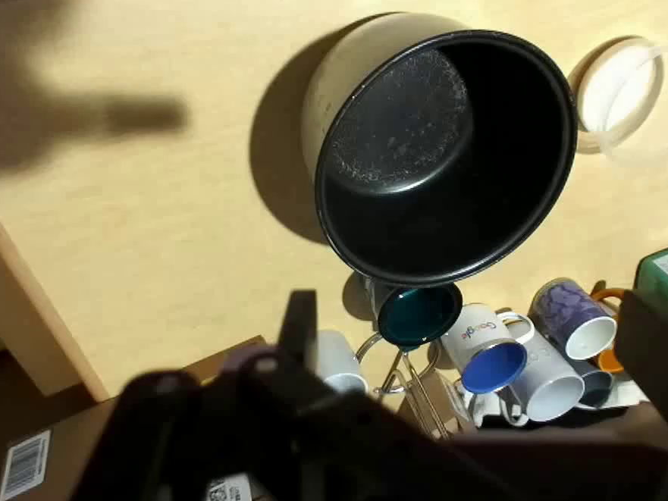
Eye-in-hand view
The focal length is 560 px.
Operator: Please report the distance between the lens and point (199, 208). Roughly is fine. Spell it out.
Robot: sixty-one centimetres
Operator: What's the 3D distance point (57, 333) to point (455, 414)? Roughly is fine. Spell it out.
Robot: fifty-six centimetres
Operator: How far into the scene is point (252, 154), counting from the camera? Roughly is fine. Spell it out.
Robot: fifty-eight centimetres
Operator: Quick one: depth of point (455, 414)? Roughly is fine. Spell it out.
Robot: eighty-four centimetres
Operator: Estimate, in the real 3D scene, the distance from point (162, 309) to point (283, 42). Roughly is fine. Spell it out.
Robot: thirty-four centimetres
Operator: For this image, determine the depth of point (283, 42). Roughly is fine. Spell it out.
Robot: fifty-three centimetres
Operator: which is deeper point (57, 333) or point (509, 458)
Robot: point (57, 333)
